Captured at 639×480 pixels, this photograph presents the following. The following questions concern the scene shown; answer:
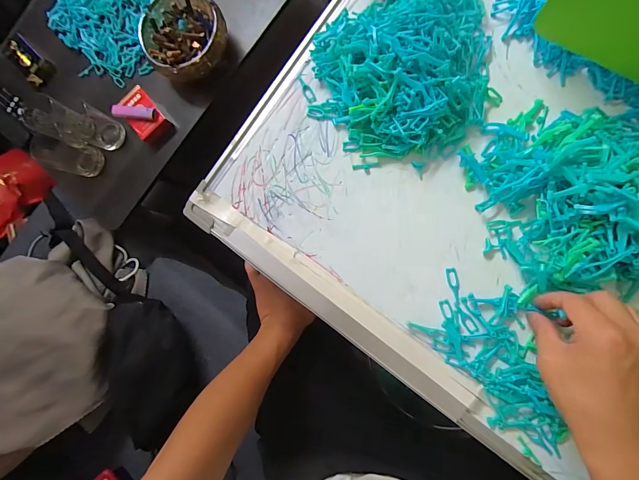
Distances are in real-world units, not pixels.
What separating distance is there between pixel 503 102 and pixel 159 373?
686 mm

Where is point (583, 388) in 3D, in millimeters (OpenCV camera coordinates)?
(218, 123, 265)

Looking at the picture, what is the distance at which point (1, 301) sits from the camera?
650 mm

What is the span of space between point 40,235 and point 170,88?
0.406 m

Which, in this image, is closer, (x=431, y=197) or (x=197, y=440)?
(x=197, y=440)

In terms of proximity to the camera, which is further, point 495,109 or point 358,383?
point 358,383

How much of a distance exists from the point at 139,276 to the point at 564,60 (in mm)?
750

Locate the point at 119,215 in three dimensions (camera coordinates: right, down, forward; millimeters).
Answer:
(-378, -45, 613)

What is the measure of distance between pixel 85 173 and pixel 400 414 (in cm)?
71.8

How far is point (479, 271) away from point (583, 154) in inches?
6.06

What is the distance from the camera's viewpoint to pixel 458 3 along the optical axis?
1.265 feet

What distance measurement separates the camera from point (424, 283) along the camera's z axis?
382 mm

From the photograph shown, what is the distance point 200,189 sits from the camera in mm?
420

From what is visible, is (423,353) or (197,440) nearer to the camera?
(197,440)

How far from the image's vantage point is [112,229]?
0.619m

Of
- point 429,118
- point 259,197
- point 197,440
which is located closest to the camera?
point 197,440

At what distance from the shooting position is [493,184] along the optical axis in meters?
0.372

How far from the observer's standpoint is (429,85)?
35.9cm

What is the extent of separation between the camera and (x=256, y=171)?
41.9 cm

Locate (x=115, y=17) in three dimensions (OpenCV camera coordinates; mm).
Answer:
(-375, -410, 604)

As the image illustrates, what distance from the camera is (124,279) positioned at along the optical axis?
64.3 centimetres

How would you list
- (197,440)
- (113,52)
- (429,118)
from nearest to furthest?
(197,440) → (429,118) → (113,52)

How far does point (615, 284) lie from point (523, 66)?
0.269 meters
